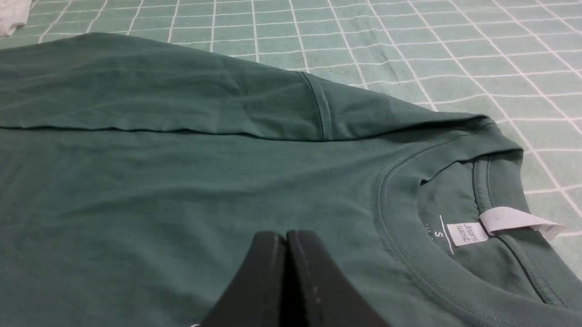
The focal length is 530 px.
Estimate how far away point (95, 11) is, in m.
0.67
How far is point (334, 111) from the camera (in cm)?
41.5
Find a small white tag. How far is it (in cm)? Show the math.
Location: (500, 218)
Endpoints: (480, 218), (565, 228)
Size in the image = sqrt((565 - 480)**2 + (228 - 218)**2) = 86 px
Physical size ~ 5.0 cm
Distance from the camera = focal length * physical size / size in the image = 530 * 5.0 / 86 = 30.8 cm
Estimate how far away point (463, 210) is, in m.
0.34
